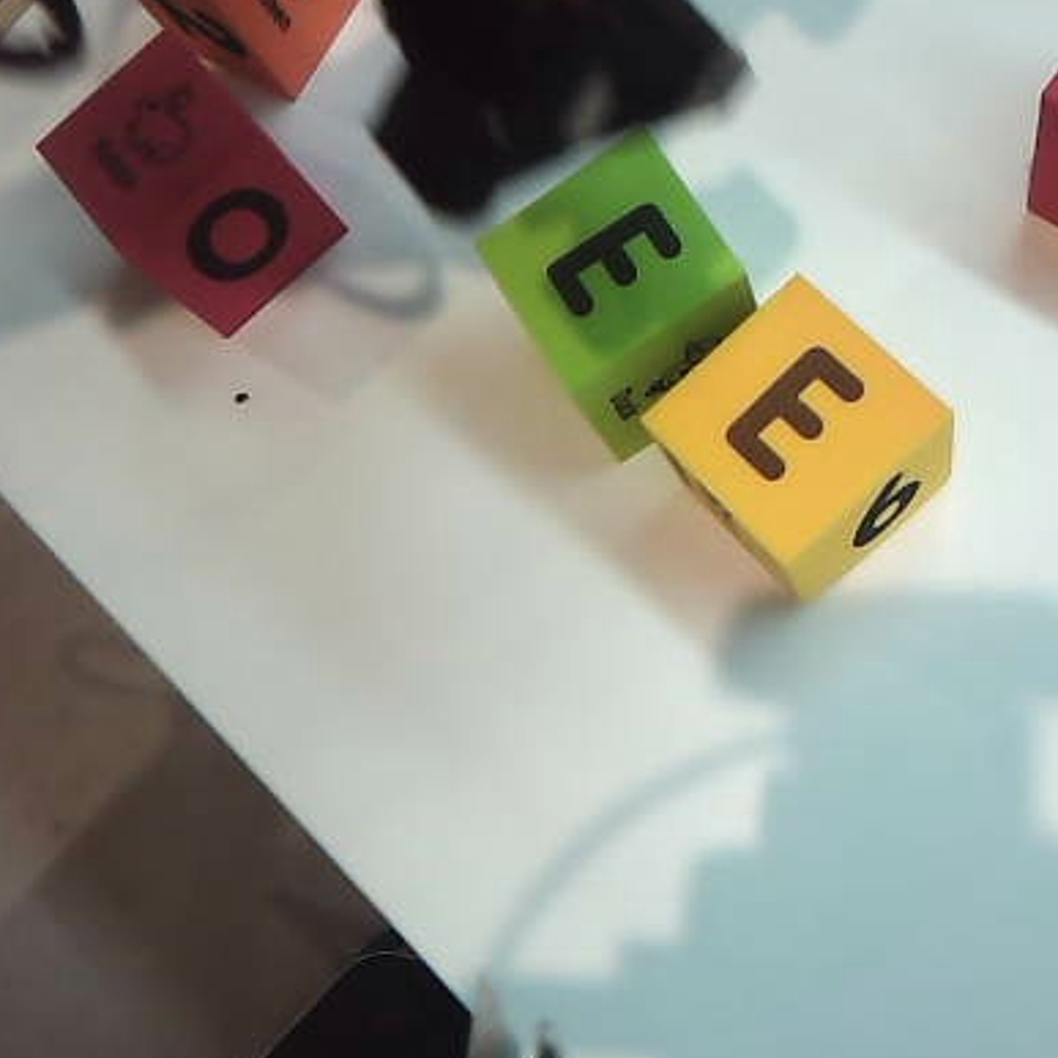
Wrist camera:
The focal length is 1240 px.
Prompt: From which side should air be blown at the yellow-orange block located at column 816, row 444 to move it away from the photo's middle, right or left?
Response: left

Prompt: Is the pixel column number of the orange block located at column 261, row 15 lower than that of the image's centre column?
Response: yes

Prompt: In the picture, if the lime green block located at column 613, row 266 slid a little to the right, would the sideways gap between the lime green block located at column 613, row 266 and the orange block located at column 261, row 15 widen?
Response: yes

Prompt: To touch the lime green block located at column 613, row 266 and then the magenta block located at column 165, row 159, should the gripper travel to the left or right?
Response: left

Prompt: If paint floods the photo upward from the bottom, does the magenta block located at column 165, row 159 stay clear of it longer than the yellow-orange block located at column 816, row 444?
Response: yes

